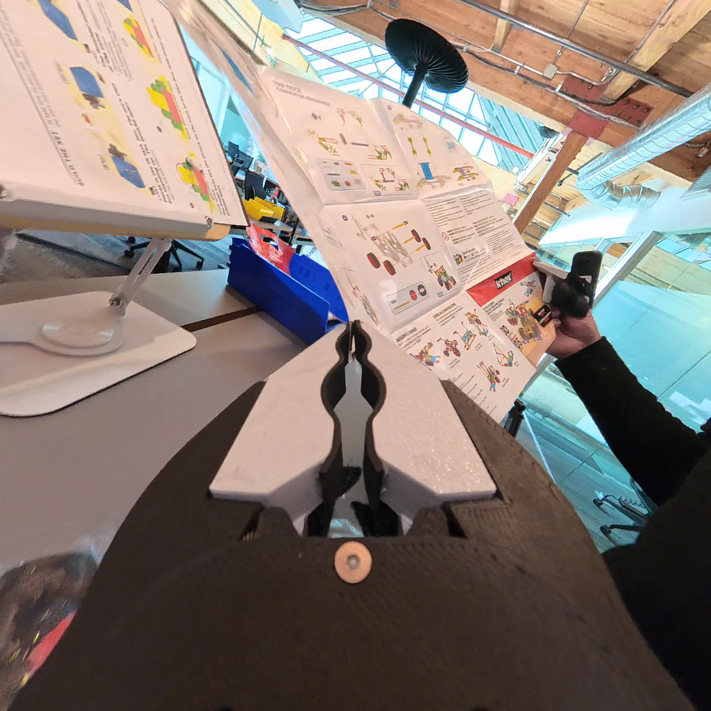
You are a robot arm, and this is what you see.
[request] quick q: the surface at column 641, row 193 under 200 centimetres from the cam? Yes or no?
[reply] no
[request] Find the distance between the surface at column 468, row 419 and the surface at column 491, row 227. Say it as you would aloud.
[reply] forty-nine centimetres
[request] The surface at column 650, row 336: how much farther than the surface at column 491, row 227? Say it as you would aloud.
[reply] two hundred seventeen centimetres
[request] Please report the distance between the lens and the surface at column 468, row 419. Say it as you would aloud.
[reply] eight centimetres
[request] Let me know the depth of the surface at column 576, row 10. Say it as you would aloud.
[reply] two hundred sixty-five centimetres
[request] Find the depth of the surface at column 51, row 135. Say it as you would aloud.
[reply] twenty-four centimetres
[request] Depth to the surface at column 330, row 360, please. Say it as you would aloud.
[reply] ten centimetres
